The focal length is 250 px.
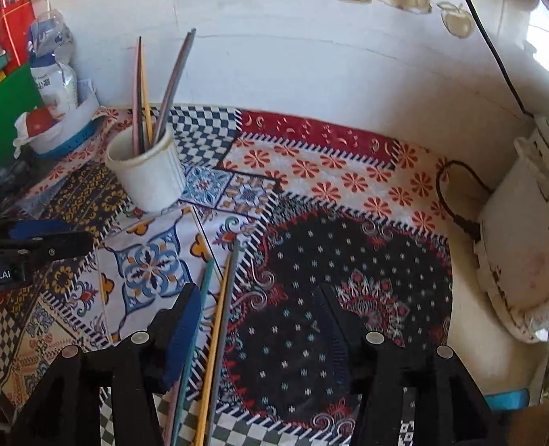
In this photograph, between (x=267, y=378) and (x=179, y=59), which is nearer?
(x=267, y=378)

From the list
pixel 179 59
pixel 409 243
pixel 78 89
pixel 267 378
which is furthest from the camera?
pixel 78 89

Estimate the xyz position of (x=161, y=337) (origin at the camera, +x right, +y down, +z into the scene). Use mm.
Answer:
(-39, 40, 74)

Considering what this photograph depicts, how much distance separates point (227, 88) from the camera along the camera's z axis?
35.4 cm

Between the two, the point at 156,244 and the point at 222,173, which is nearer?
the point at 156,244

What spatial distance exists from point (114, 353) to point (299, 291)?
0.683 feet

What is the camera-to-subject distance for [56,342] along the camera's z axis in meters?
0.193

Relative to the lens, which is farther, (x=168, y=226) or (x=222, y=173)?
(x=222, y=173)

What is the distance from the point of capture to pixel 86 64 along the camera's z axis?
13.40 inches

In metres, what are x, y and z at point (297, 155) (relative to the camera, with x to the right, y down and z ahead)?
(0.036, -0.105, 0.375)

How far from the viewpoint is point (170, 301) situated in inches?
9.50

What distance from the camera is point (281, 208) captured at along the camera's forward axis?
1.026 ft

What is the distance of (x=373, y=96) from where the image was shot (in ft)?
0.972

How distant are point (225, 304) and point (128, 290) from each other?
0.120 metres

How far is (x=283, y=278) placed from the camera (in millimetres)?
262

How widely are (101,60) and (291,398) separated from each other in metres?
0.632

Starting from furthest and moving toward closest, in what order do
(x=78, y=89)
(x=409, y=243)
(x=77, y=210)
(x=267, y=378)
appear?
(x=78, y=89) > (x=77, y=210) > (x=409, y=243) > (x=267, y=378)

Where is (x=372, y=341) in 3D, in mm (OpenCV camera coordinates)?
(33, 39, 72)

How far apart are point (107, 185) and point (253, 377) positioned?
0.359 m

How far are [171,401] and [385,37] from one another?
46.8 centimetres

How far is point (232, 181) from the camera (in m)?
0.340

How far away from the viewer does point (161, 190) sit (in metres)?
0.288

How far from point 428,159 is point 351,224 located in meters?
0.175
